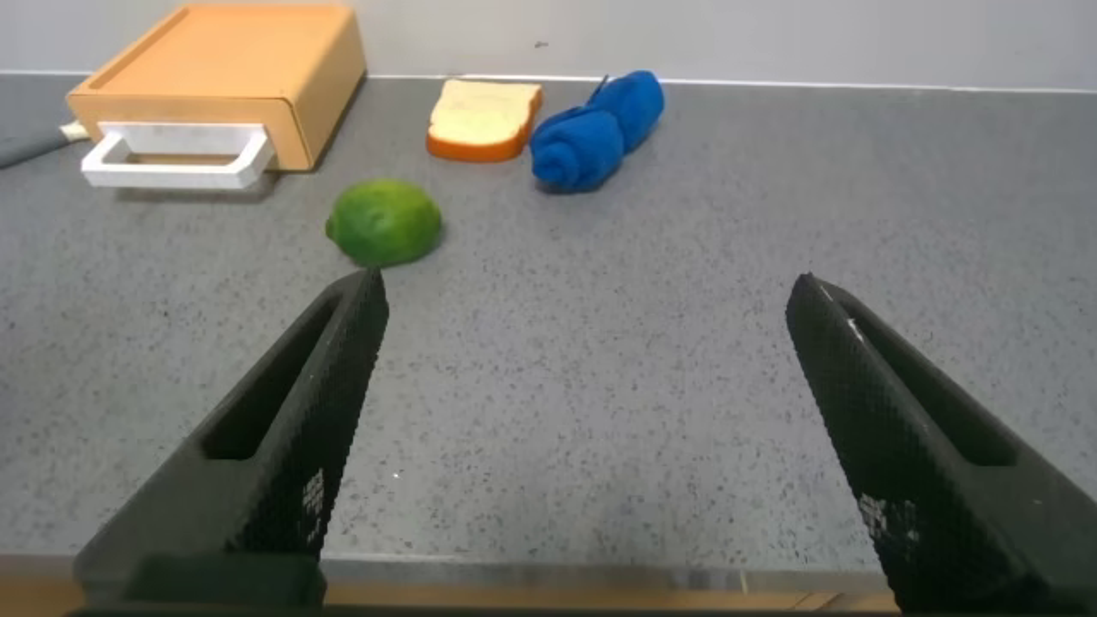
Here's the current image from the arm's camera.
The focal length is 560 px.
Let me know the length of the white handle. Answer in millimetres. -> 156
